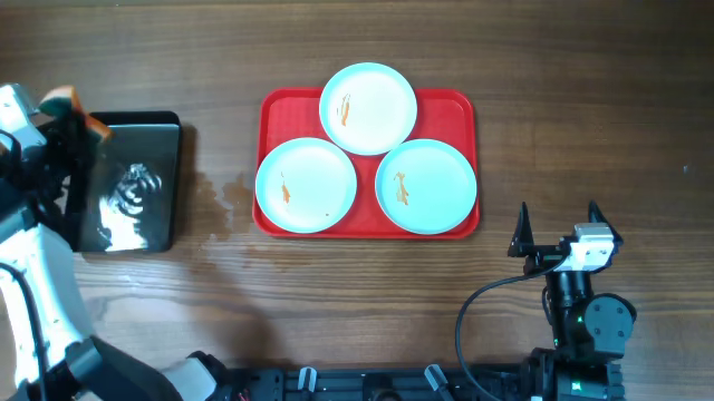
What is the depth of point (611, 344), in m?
0.579
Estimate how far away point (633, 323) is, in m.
0.588
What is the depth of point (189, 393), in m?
0.591
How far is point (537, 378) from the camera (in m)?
0.664
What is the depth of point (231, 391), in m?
0.736
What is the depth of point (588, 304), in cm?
59.5
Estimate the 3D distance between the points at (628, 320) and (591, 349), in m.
0.055
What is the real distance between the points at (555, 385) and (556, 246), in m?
0.179
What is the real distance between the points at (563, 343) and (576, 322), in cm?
5.9
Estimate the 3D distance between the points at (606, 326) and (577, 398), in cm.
10.6
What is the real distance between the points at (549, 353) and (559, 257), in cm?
12.6
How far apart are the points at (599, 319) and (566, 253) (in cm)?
11.6
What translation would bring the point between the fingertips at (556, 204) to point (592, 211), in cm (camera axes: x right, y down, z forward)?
4.8, 1.0, -1.4
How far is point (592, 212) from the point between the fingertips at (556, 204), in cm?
5.1
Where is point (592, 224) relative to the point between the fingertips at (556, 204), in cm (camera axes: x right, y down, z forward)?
5.2, 2.9, -0.5
